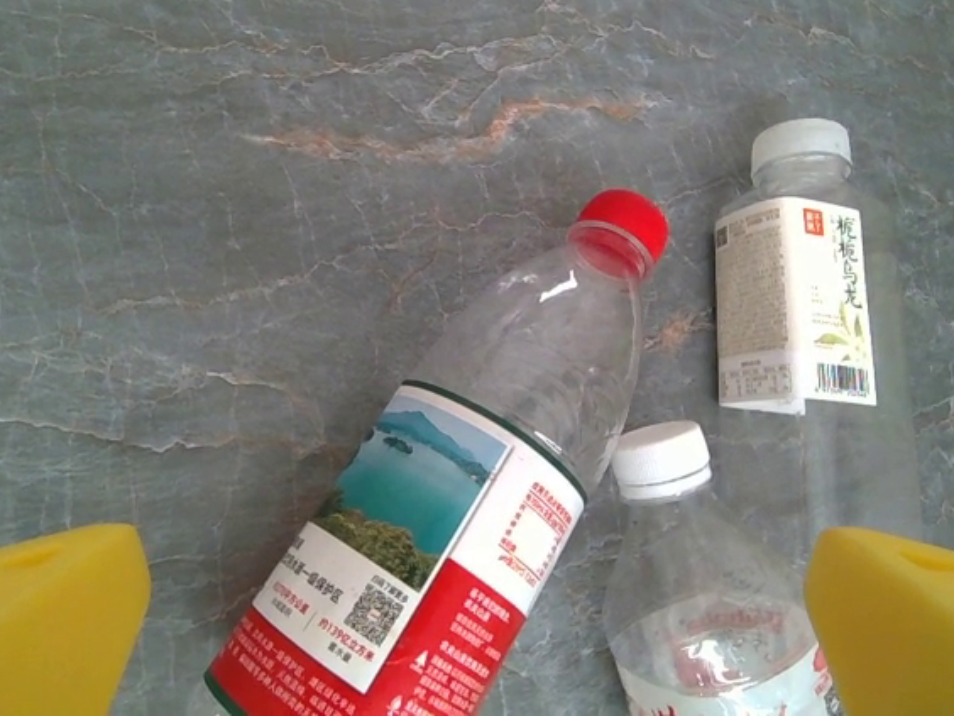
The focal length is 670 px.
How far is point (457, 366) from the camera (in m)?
0.188
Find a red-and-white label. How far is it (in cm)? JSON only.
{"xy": [391, 613], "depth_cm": 15.5}
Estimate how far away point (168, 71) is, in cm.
21.0
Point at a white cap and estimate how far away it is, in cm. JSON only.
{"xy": [807, 136], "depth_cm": 28.3}
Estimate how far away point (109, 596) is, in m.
0.086
